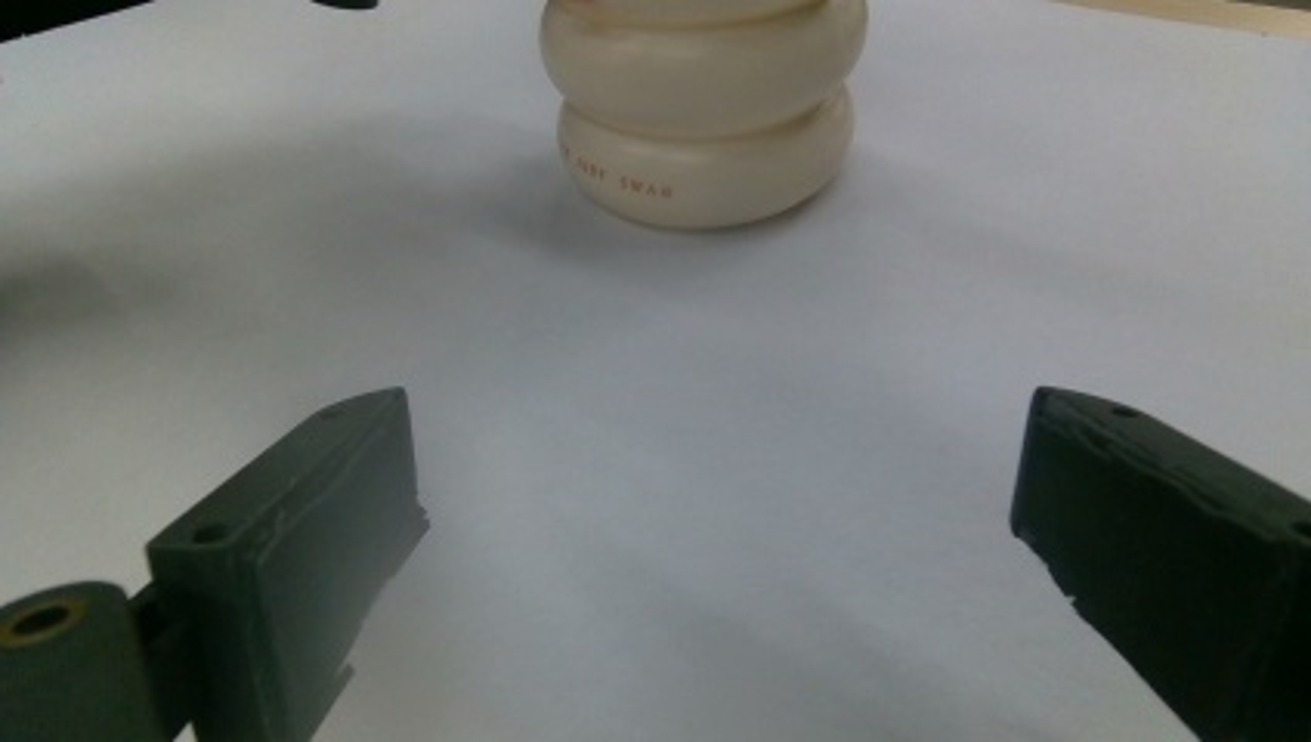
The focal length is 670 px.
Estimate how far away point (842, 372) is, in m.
0.176
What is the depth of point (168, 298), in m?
0.222
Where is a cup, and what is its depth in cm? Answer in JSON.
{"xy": [703, 106], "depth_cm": 18.6}
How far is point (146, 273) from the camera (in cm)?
23.3
